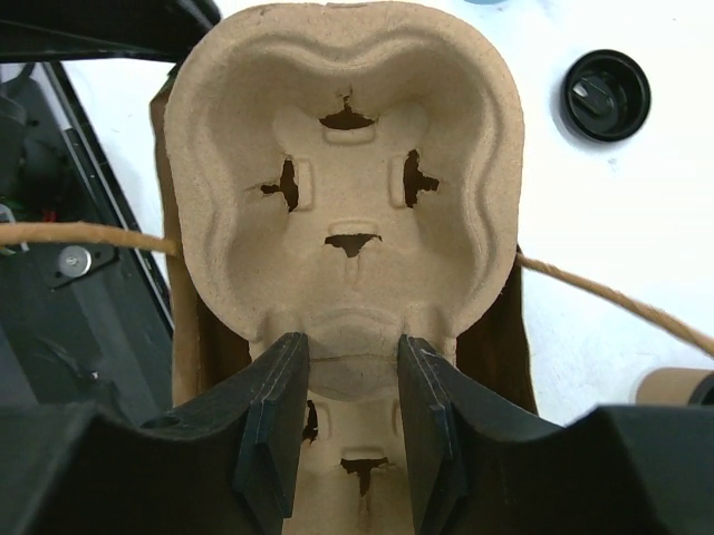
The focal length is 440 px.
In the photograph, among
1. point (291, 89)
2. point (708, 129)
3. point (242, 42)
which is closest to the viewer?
point (242, 42)

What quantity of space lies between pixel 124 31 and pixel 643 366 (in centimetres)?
48.0

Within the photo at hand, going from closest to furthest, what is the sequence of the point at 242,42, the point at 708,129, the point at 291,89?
the point at 242,42, the point at 291,89, the point at 708,129

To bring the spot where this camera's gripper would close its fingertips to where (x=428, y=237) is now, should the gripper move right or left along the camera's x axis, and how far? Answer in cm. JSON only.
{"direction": "right", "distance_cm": 3.0}

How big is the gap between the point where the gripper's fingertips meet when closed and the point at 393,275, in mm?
24

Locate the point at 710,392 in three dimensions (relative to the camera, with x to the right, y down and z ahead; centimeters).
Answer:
(26.5, 9.5, 32.4)

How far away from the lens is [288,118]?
6.21 inches

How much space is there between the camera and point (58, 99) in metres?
0.418

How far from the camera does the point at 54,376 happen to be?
0.399 m

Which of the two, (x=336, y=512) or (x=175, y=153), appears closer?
(x=175, y=153)

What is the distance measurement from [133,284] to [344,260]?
1.049 feet

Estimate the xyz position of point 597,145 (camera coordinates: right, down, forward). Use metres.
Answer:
(0.241, -0.120, 0.432)

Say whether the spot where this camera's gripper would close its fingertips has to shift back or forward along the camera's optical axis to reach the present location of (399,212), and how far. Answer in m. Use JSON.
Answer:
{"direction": "forward", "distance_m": 0.019}

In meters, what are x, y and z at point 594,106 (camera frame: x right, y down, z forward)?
(0.237, -0.158, 0.430)

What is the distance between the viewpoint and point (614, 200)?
16.88 inches

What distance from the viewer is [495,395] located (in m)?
0.087

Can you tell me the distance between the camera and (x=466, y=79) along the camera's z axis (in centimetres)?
12.1

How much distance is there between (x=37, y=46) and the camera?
12.5 centimetres

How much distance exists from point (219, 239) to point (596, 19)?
0.485 metres

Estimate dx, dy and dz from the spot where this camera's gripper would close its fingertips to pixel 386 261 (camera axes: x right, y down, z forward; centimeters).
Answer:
(1.5, -2.0, 1.3)

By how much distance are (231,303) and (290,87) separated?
0.072m

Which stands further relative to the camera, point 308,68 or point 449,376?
point 308,68

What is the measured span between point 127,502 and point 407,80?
13.0 cm

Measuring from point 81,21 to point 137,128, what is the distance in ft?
1.072

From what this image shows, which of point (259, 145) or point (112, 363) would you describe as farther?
point (112, 363)

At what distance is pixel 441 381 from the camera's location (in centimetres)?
9.4

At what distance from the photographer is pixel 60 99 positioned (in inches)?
16.46
